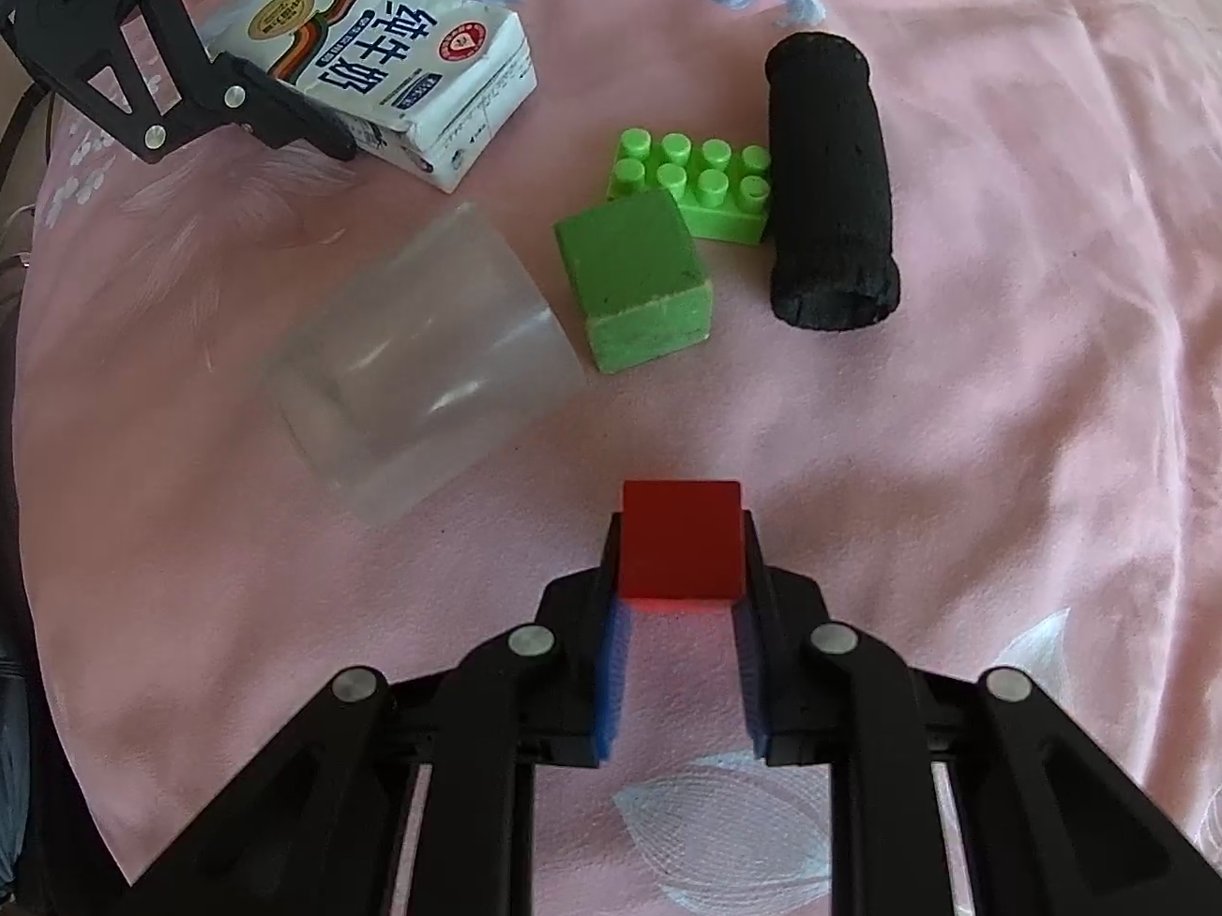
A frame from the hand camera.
Q1. If this image were projected onto a see-through screen, is the black cloth roll on the left or right for viewers on the projector's side?
A1. right

Q2. After turning the printed photo 360 degrees, which side of the black cloth roll is the green cube near x=634, y=279 on, right or left?
A2. left

Q3. In a top-to-bottom list of what's in the photo, would the red cube near x=680, y=551 be placed after the black cloth roll?
A3. yes

